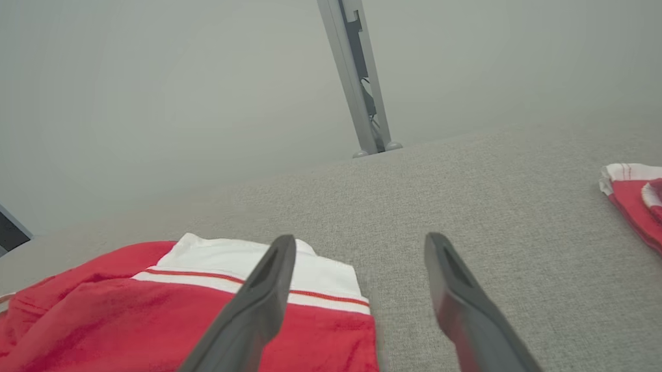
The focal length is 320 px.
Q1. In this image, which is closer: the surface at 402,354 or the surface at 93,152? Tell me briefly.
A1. It looks like the surface at 402,354 is nearer.

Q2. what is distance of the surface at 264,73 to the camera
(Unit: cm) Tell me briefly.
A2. Roughly 65.8 centimetres from the viewpoint.

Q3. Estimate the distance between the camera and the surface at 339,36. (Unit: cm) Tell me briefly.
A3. It's about 61.6 centimetres away.

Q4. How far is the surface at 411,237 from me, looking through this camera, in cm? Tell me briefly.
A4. The depth is 25.4 centimetres.

